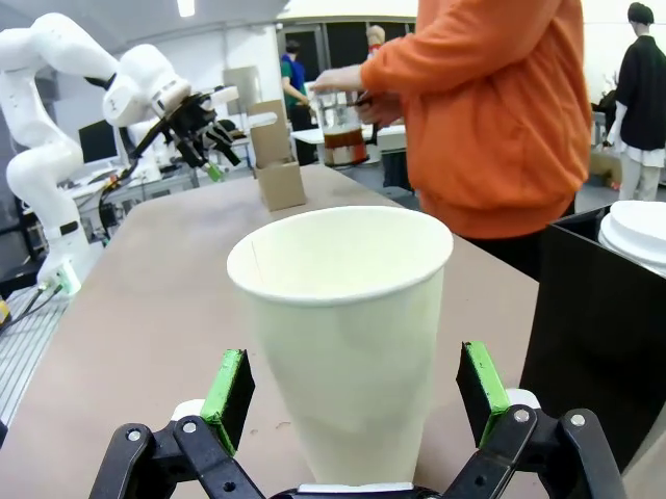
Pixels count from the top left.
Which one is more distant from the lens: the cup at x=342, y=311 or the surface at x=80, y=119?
surface at x=80, y=119
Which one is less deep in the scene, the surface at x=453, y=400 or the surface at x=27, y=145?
surface at x=453, y=400
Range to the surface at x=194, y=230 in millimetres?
731
